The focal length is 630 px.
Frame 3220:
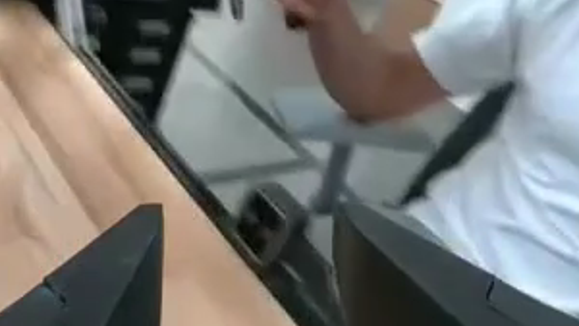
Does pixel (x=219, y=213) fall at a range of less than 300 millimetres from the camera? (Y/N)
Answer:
N
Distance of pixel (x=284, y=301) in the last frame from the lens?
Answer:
445 millimetres
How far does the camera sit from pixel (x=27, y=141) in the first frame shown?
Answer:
475 millimetres
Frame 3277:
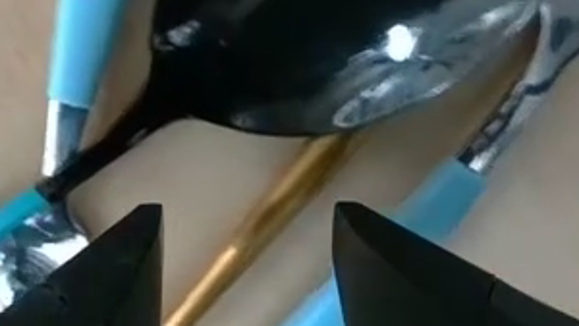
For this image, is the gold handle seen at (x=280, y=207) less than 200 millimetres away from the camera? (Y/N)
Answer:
Y
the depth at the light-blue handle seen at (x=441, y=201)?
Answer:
122 millimetres
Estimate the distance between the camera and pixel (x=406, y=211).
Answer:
123 millimetres
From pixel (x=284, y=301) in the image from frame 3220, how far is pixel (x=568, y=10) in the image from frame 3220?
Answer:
430 millimetres
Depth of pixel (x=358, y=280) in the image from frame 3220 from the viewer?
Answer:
97 millimetres
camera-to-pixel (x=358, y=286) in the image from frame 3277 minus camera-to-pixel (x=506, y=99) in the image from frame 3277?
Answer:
-21 millimetres
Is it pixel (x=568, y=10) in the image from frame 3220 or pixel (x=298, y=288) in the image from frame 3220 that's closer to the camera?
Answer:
pixel (x=298, y=288) in the image from frame 3220
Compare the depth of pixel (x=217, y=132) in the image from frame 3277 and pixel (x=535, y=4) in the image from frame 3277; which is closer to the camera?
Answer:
pixel (x=535, y=4) in the image from frame 3277
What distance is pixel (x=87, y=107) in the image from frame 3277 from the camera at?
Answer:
112 millimetres
